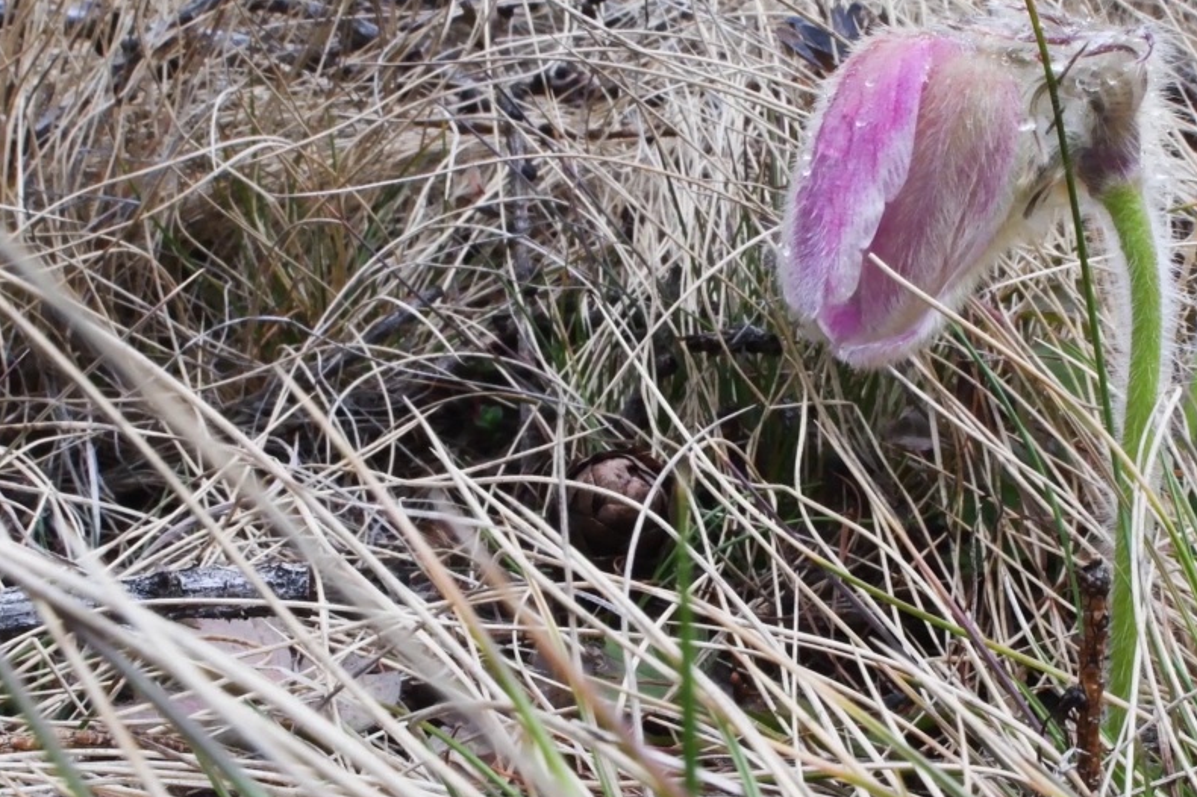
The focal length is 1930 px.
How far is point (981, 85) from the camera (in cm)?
20.0
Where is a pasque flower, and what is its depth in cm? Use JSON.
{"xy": [978, 196], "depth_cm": 20.2}
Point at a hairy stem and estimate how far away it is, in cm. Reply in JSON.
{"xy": [1135, 415], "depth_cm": 20.4}
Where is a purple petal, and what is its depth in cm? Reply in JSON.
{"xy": [935, 214], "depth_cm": 20.3}
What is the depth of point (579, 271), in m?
0.275
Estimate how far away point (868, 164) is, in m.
0.200
